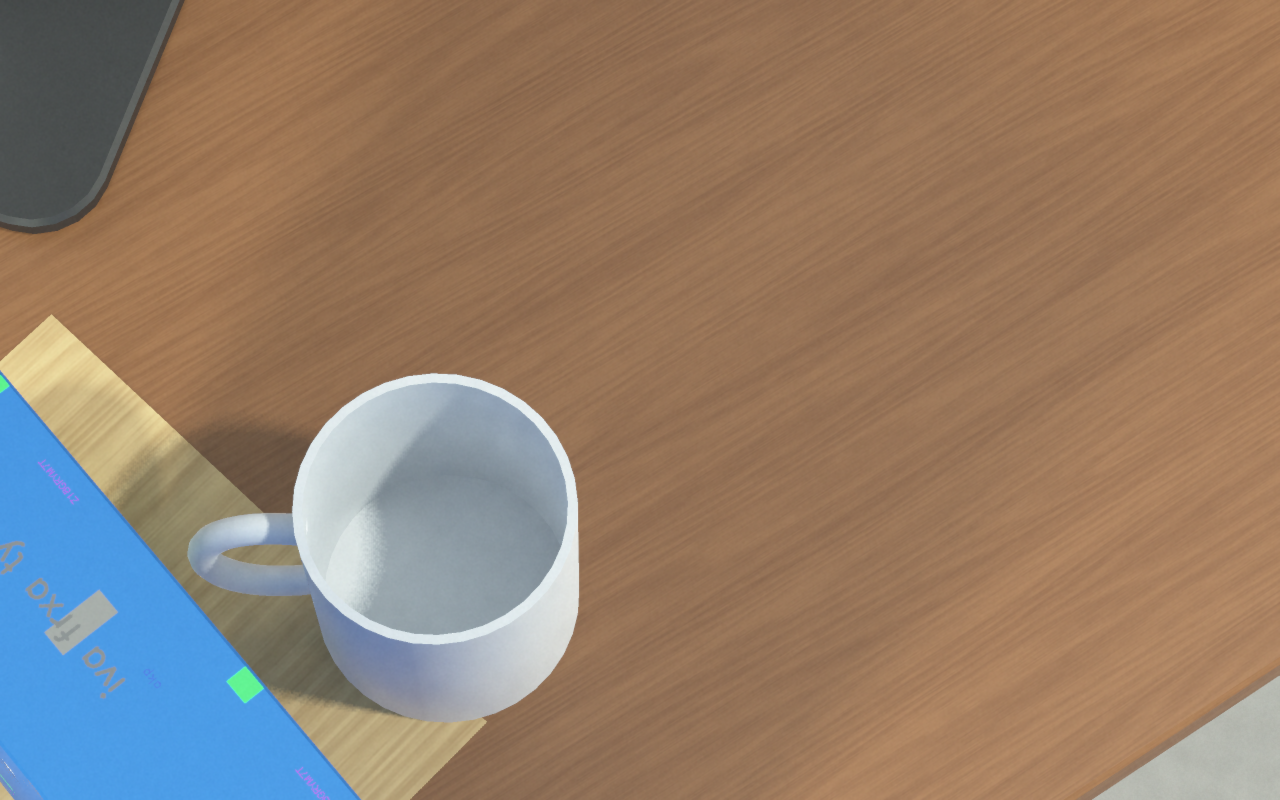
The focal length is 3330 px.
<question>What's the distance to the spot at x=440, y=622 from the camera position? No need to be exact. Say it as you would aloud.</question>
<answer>one hundred ten centimetres</answer>
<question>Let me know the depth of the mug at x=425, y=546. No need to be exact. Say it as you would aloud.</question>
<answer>one hundred eleven centimetres</answer>
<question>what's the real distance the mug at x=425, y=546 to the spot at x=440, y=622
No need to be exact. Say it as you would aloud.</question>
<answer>three centimetres</answer>
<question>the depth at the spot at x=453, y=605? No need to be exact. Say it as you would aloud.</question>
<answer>one hundred eleven centimetres</answer>
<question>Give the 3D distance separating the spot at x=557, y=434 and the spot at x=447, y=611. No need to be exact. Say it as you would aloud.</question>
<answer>seven centimetres</answer>
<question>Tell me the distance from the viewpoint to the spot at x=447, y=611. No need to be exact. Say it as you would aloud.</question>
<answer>one hundred eleven centimetres</answer>
